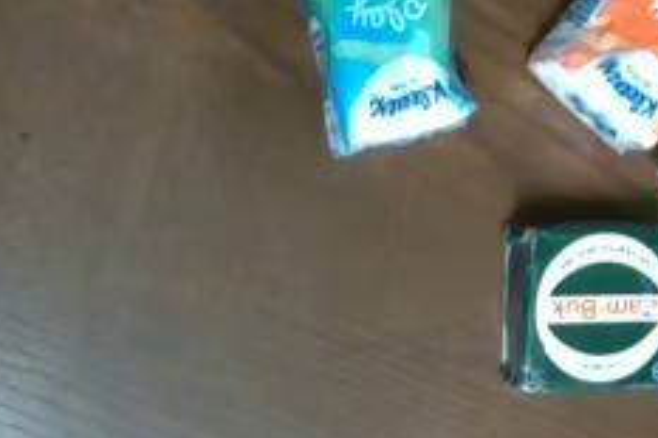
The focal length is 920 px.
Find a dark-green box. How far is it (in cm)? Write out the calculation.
Pixel: (588, 269)
Edge pixels: (591, 224), (591, 388)
Size in pixels = 388 - 224 = 164 px
Physical size: about 6.1 cm
Distance = focal length * physical size / size in pixels = 920 * 6.1 / 164 = 34.2 cm
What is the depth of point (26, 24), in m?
0.32
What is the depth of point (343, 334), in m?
0.35
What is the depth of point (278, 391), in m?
0.35
